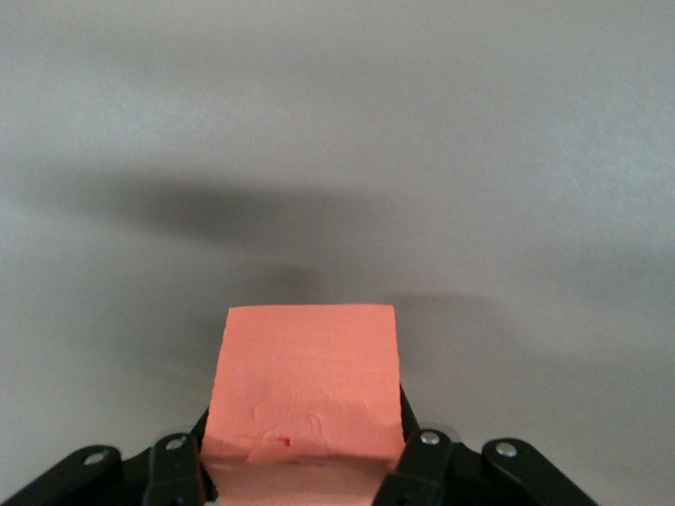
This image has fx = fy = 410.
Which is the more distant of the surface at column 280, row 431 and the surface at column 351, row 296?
the surface at column 351, row 296
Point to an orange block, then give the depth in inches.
column 307, row 386, 5.0 inches
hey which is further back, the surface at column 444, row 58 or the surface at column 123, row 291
the surface at column 123, row 291
